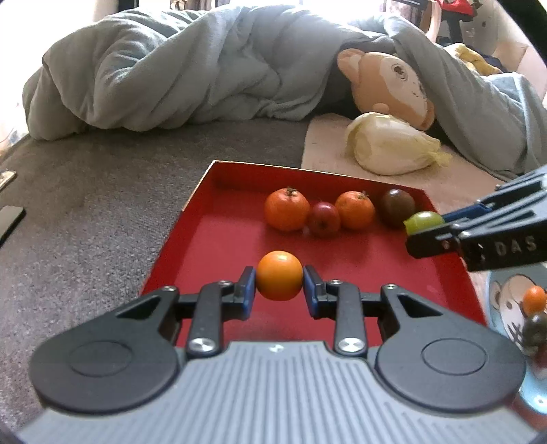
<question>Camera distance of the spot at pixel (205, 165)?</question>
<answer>12.6 in.</answer>
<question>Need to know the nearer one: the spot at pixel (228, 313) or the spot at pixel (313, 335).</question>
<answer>The spot at pixel (228, 313).</answer>
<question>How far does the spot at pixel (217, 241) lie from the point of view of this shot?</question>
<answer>8.5 in.</answer>
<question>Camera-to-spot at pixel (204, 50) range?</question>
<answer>13.0 in.</answer>
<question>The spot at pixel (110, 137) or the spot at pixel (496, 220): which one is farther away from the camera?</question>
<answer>The spot at pixel (110, 137).</answer>
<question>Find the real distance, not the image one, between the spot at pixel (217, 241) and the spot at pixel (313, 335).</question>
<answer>4.4 in.</answer>
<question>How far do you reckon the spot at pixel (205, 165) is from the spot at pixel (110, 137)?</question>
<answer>9.4 in.</answer>
